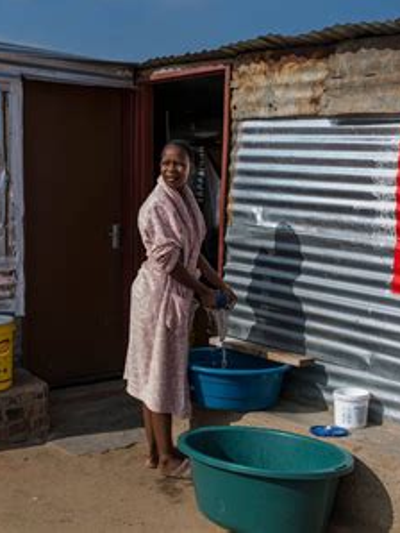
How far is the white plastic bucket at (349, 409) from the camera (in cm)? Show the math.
Edges: (351, 387), (351, 431)
True size: about 25.9 cm
Size in pixels = 431 - 387 = 44 px
Focal length: about 770 px
Distance from the camera = focal length * true size / size in pixels = 770 * 25.9 / 44 = 453.2 cm
